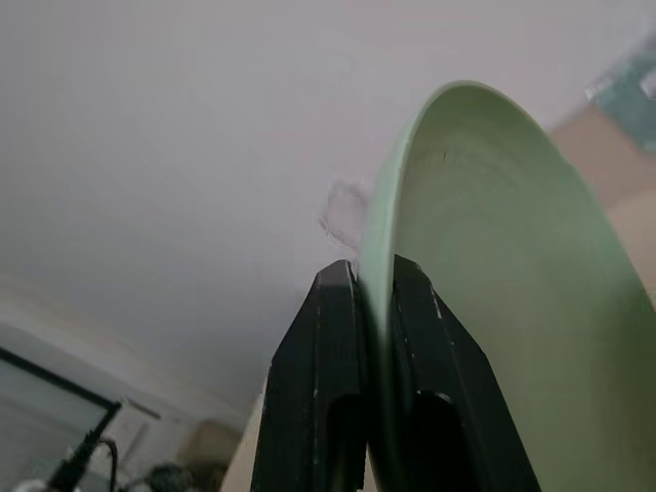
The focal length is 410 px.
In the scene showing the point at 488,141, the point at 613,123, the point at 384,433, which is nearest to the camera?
the point at 384,433

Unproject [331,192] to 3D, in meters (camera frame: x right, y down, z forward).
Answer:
(0.018, -0.097, 0.750)

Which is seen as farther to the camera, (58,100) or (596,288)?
(58,100)

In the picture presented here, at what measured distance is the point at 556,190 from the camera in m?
0.182

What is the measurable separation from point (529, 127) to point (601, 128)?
1.261ft

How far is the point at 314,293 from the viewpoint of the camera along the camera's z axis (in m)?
0.075

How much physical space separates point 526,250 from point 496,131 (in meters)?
0.055

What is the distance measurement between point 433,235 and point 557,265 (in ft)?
0.286

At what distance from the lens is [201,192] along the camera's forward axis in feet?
2.773

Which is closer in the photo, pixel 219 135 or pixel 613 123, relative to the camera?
pixel 613 123

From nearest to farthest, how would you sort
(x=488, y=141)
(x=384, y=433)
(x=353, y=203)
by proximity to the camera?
(x=384, y=433), (x=488, y=141), (x=353, y=203)

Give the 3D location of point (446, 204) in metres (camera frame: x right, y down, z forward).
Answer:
(0.044, -0.014, 0.143)

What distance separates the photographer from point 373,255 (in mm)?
76

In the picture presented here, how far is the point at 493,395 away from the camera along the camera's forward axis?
0.060 metres

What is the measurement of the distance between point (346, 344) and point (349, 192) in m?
0.682

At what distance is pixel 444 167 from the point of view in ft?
0.461

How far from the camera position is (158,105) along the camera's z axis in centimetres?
75.7

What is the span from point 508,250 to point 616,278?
0.069 meters

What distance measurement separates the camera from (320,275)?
8.0 cm

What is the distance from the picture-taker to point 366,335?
7.1 centimetres

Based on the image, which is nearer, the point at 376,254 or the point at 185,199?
the point at 376,254

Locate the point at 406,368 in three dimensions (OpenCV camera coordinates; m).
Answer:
(0.013, 0.019, 0.061)

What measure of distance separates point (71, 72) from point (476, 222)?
0.871m
